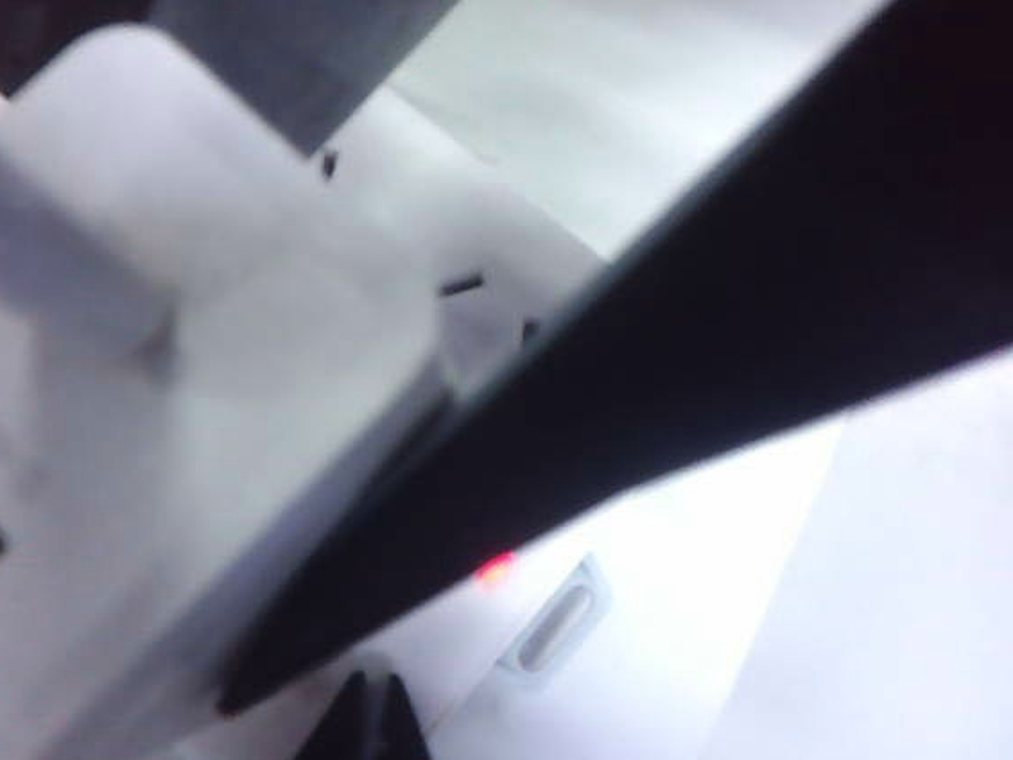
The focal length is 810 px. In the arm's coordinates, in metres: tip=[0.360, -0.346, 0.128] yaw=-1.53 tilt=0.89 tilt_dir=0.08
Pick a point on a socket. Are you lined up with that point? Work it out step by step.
Socket: pixel (554, 628)
Going straight down, the gripper lands at: (374, 683)
Offset right in the picture ≈ 0.022 m
Offset up in the picture ≈ 0.008 m
Picture right, in the arm's axes = (cos(yaw), sin(yaw)) = (cos(-1.53), sin(-1.53)) = (0.041, -0.999)
Picture up, in the arm's axes = (-sin(yaw), cos(yaw)) = (0.999, 0.041)
Move = offset right × picture right + offset up × picture up = 0.022 × (0.041, -0.999) + 0.008 × (0.999, 0.041) = (0.009, -0.022) m
Target = tip + move = (0.360, -0.346) + (0.009, -0.022) = (0.369, -0.368) m
Length of the move = √(0.009² + (-0.022)²) = 0.024 m
Lined up (within 0.02 m)? 0.024 ≥ 0.02, so no
